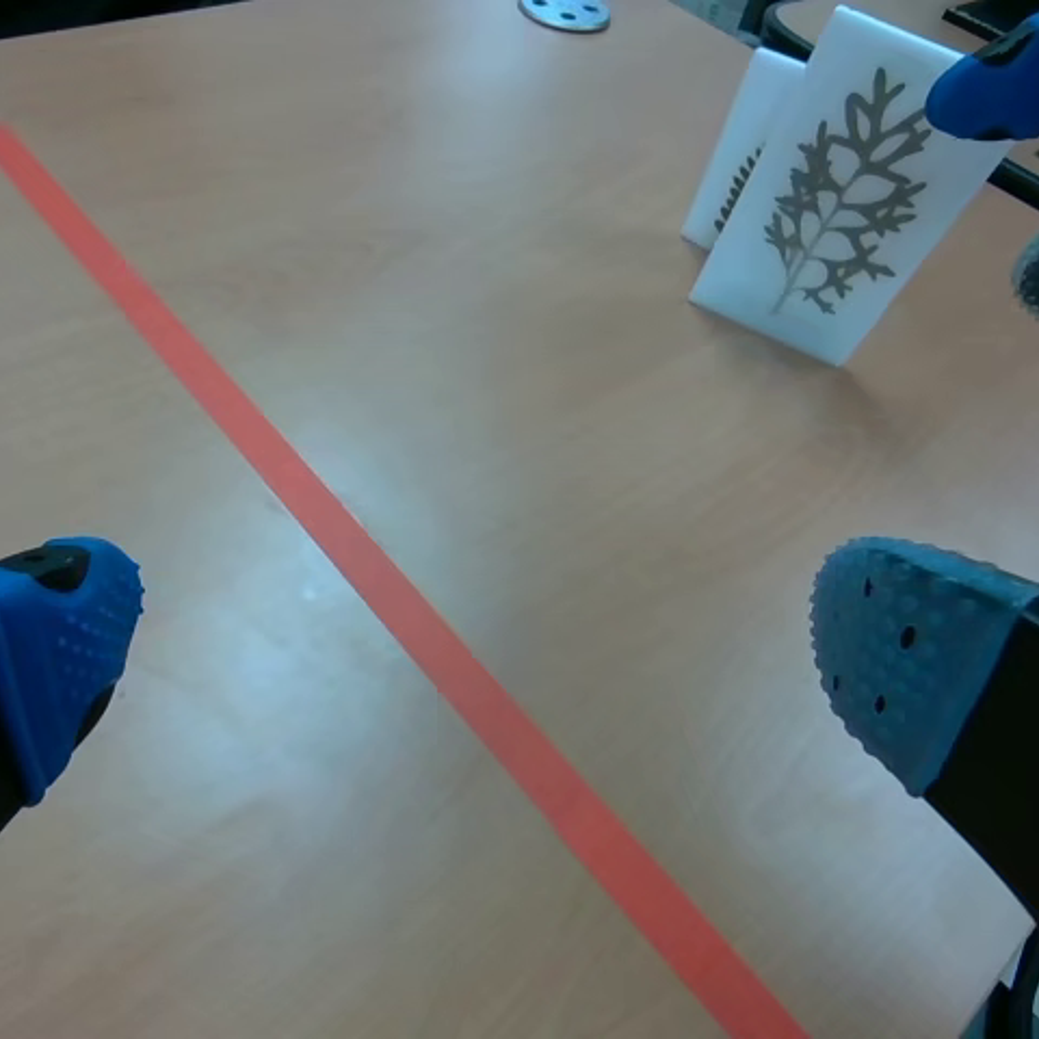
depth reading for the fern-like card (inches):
16
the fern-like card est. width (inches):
3
